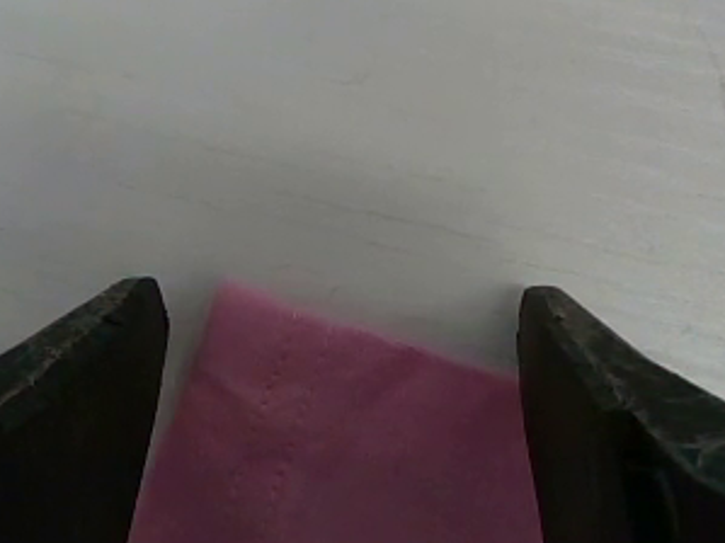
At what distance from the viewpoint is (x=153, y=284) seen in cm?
15.2

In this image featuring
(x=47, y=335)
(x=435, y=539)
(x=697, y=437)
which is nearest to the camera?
(x=697, y=437)

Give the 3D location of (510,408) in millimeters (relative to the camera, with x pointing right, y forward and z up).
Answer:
(23, 152, -21)

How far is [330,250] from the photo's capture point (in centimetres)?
15.6

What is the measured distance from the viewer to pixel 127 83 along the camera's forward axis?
161 millimetres

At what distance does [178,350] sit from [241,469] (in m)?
0.021

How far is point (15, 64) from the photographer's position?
16.3 cm

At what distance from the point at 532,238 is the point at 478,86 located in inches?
1.07

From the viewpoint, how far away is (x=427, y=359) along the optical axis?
154 millimetres

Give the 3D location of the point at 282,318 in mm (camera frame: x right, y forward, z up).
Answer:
(-13, 156, -7)

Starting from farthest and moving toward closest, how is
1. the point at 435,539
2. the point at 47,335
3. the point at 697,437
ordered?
the point at 435,539, the point at 47,335, the point at 697,437

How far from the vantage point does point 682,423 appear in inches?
3.59

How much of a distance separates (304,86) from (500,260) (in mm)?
44

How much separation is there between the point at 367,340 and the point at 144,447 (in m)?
0.038

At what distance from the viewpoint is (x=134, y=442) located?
0.452 feet

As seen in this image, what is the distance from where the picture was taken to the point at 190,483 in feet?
0.504

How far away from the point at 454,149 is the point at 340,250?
0.083 feet

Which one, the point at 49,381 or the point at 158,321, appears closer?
the point at 49,381

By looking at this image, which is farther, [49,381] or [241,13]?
[241,13]

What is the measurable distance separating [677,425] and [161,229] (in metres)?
0.095

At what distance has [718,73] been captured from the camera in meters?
0.157

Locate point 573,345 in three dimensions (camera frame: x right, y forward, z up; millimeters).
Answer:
(25, 115, -9)

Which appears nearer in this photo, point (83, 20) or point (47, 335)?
point (47, 335)
